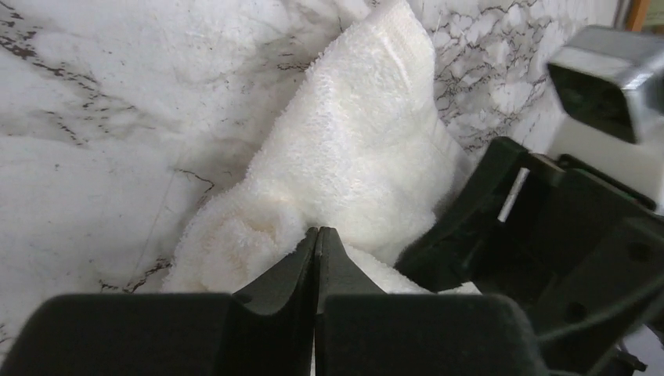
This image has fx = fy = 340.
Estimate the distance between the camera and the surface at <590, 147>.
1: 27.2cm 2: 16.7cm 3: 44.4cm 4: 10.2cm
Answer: 2
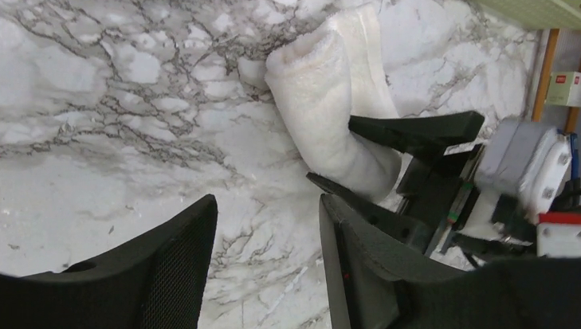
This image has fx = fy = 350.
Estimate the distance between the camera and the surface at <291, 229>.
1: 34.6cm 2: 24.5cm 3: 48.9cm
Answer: 1
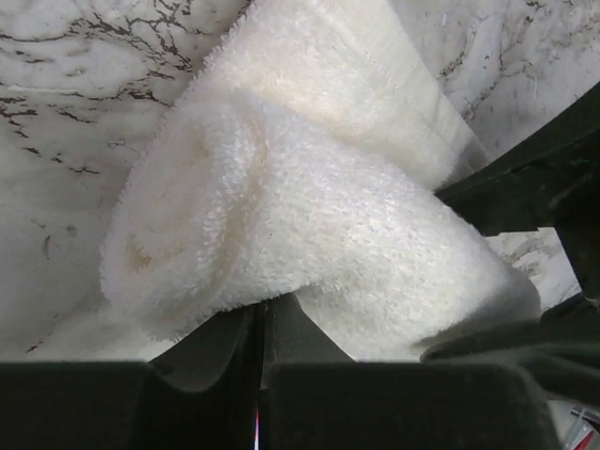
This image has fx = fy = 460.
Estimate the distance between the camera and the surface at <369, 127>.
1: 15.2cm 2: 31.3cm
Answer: 1
